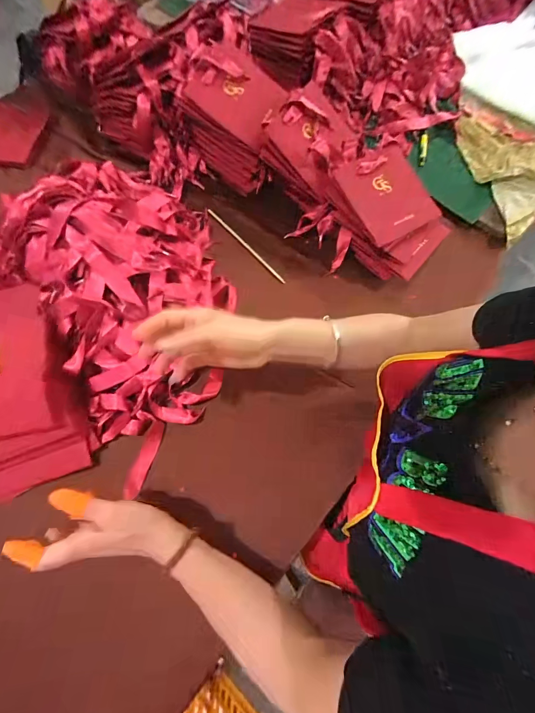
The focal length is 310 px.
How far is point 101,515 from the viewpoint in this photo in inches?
11.80

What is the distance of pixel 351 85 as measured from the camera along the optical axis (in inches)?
23.90

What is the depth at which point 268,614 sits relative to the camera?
0.314 m

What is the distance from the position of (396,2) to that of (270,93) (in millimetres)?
361

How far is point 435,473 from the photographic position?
0.238m

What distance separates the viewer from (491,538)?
0.176m

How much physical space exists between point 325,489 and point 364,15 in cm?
86.6

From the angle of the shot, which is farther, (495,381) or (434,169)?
(434,169)

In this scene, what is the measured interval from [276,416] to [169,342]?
0.837ft

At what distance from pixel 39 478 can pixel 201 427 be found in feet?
0.684

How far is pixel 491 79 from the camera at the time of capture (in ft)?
2.240

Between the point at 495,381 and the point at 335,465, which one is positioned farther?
the point at 335,465

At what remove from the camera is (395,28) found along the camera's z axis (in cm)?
64.5

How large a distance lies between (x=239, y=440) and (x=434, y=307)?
0.622m

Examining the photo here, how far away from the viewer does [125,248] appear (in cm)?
40.4

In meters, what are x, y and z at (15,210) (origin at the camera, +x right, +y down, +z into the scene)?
(-0.338, -0.196, 0.423)

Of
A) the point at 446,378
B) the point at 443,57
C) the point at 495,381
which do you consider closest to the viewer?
the point at 495,381

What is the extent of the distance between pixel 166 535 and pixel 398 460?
235 mm

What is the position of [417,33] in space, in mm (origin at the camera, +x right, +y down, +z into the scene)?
(327, -707, 687)

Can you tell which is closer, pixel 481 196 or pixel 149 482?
pixel 149 482

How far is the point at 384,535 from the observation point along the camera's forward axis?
0.799 feet

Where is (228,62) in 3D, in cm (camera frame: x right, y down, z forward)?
(-6.1, -46.6, 49.8)

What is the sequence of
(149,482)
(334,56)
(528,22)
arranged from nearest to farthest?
(149,482) < (334,56) < (528,22)
